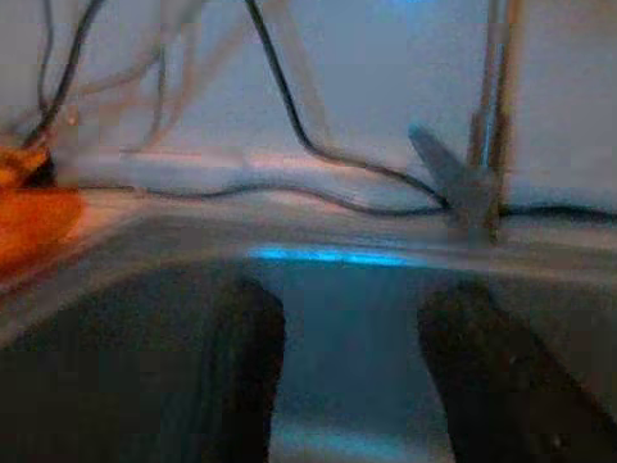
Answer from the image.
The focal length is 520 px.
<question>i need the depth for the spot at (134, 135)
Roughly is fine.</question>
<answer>47 centimetres</answer>
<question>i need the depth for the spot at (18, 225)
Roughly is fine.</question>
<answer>36 centimetres</answer>
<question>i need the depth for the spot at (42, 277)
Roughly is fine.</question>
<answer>33 centimetres</answer>
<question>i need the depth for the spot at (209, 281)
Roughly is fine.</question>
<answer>36 centimetres</answer>
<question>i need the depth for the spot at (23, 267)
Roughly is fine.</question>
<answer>34 centimetres</answer>
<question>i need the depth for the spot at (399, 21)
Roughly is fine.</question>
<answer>37 centimetres</answer>
